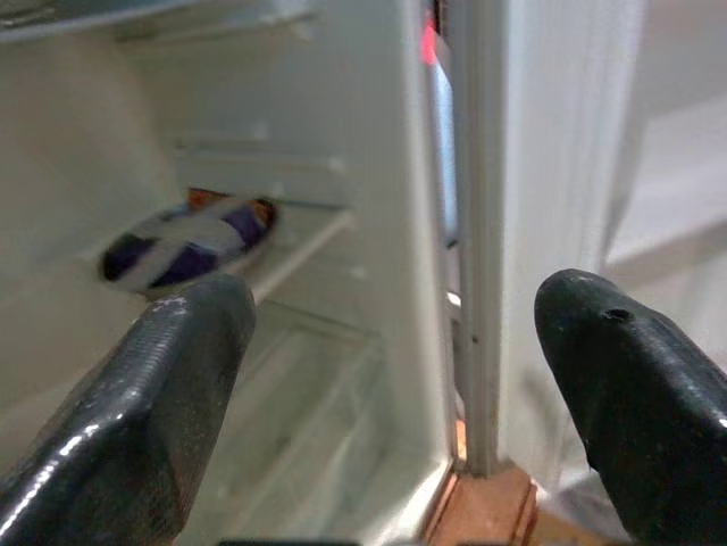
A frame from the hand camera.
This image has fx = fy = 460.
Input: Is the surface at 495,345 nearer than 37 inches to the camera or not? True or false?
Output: true
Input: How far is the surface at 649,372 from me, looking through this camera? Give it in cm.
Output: The distance from the camera to the surface at 649,372 is 6.6 centimeters.
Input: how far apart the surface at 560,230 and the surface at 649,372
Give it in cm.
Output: Between the surface at 560,230 and the surface at 649,372, the distance is 35.5 centimeters.
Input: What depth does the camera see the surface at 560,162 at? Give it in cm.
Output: Relative to the camera, the surface at 560,162 sits at a depth of 35.9 centimeters.
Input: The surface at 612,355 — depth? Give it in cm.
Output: In camera coordinates, the surface at 612,355 has a depth of 7.4 centimeters.
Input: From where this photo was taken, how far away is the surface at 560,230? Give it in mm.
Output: Looking through the camera, the surface at 560,230 is about 394 millimeters away.
